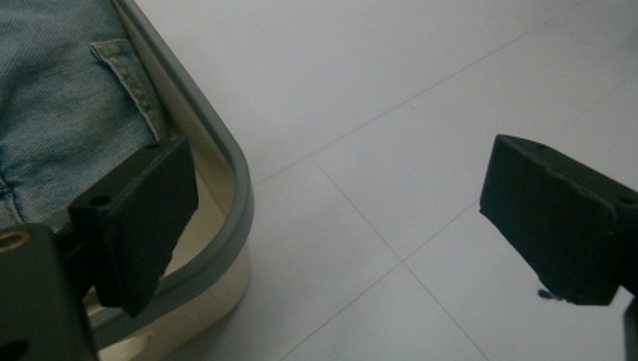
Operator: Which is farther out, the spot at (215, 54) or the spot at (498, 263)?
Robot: My answer is the spot at (215, 54).
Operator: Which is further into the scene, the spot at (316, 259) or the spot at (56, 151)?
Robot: My answer is the spot at (316, 259).
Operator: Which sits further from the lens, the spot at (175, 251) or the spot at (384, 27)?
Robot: The spot at (384, 27), it's more distant.
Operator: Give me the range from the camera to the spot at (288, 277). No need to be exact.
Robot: It's 18cm away.
